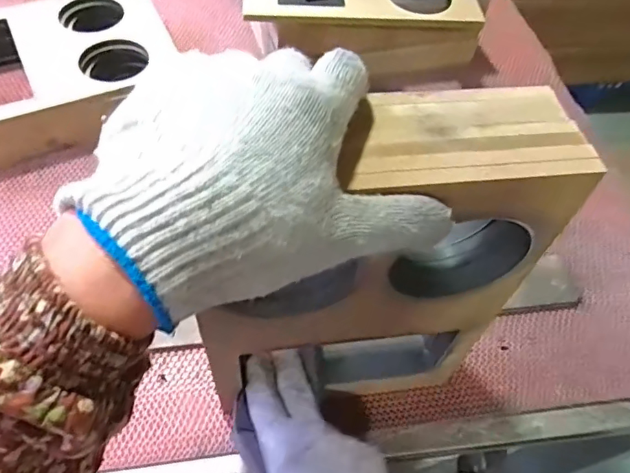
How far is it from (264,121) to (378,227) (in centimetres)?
6.4

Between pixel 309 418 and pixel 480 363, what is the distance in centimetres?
19.1

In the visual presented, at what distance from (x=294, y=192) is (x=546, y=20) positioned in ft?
6.50

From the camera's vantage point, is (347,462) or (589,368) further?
(589,368)

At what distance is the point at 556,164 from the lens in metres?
0.23

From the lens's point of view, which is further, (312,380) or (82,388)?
(312,380)

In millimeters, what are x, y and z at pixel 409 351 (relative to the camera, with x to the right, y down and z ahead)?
(78, 95, 423)

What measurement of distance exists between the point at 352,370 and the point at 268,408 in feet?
0.27

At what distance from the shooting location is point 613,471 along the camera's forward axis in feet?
3.33

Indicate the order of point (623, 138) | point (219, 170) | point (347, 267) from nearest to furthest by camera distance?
point (219, 170) → point (347, 267) → point (623, 138)

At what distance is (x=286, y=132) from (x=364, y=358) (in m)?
0.28

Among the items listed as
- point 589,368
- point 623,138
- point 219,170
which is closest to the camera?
point 219,170

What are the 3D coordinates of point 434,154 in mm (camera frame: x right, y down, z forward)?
(54, -37, 233)

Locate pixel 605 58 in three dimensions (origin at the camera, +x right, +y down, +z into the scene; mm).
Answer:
(921, -563, 1624)

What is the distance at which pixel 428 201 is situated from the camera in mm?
225

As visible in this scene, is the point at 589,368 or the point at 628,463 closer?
the point at 589,368

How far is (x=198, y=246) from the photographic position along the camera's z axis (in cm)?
16.6

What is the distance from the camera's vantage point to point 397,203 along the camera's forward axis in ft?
0.72

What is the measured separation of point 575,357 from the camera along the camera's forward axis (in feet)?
1.58

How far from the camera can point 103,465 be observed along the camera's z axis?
0.40 metres

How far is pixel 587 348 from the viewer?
0.48 meters

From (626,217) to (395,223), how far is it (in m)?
1.68

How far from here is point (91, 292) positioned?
0.16m
